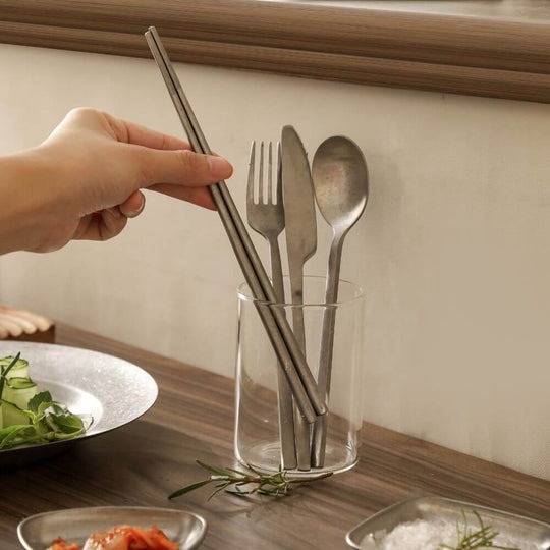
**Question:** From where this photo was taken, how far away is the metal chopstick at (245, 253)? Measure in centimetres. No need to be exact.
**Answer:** around 80 cm

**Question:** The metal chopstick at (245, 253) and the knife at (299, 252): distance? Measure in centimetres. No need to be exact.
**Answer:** around 4 cm

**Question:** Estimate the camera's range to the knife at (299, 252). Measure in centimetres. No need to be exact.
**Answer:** around 83 cm

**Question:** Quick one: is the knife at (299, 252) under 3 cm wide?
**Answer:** yep

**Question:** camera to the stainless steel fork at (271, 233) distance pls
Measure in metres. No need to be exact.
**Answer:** around 0.83 m

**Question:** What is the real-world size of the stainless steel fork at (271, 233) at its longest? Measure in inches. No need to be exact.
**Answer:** around 7 in

